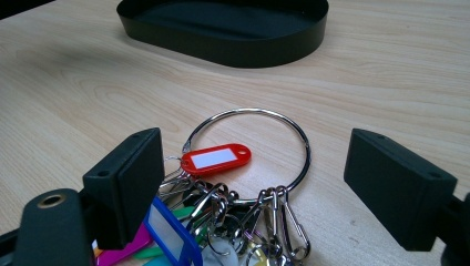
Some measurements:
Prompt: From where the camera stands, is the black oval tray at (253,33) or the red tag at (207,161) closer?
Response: The red tag, by the look of it.

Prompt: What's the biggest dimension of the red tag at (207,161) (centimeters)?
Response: Maybe 4.5 centimeters.

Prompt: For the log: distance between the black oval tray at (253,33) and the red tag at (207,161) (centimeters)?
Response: Roughly 19.9 centimeters.

